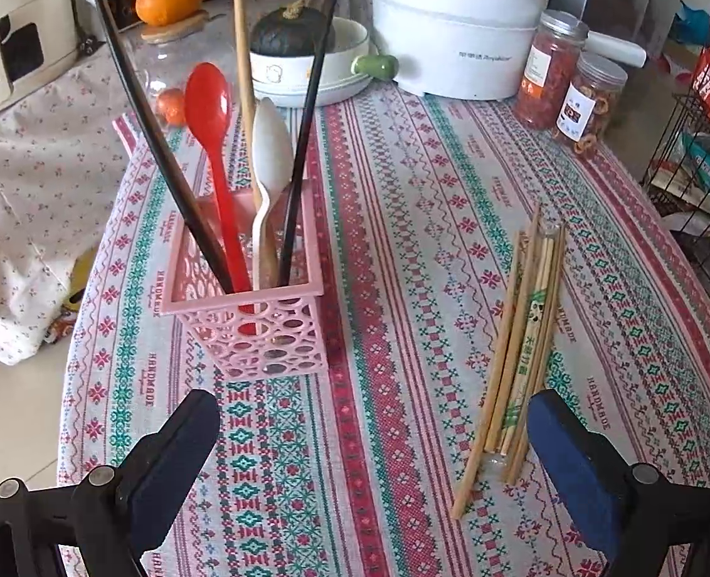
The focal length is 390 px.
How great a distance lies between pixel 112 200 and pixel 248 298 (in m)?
0.595

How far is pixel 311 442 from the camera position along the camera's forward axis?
0.227m

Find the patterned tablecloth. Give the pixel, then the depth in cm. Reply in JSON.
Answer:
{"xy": [387, 520], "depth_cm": 19.8}

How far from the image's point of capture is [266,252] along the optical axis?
0.209m

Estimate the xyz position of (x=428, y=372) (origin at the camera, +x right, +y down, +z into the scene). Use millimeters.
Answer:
(49, 56, 251)

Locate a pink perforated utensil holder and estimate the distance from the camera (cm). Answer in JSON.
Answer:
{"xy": [256, 320], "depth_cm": 18.8}

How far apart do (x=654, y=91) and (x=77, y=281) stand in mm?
2426

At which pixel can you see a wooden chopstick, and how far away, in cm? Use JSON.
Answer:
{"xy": [241, 50], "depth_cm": 15.3}

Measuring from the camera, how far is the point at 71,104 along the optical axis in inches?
16.58

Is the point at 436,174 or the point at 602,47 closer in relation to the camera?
the point at 436,174

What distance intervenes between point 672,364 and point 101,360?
0.467 metres

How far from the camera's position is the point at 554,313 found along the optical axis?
0.269 m

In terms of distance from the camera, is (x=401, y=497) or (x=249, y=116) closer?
(x=249, y=116)

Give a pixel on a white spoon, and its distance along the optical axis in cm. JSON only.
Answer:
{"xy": [270, 163], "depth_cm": 17.8}

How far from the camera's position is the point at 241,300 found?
0.166 meters

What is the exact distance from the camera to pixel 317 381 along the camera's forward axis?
250mm

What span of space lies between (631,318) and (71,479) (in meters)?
0.463

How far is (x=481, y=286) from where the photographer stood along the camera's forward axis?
11.42 inches

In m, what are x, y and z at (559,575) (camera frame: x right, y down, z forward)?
(0.124, 0.180, 0.164)

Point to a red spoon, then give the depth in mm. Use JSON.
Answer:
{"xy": [212, 132], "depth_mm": 188}

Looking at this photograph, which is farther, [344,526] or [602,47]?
[602,47]

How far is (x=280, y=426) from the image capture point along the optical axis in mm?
233
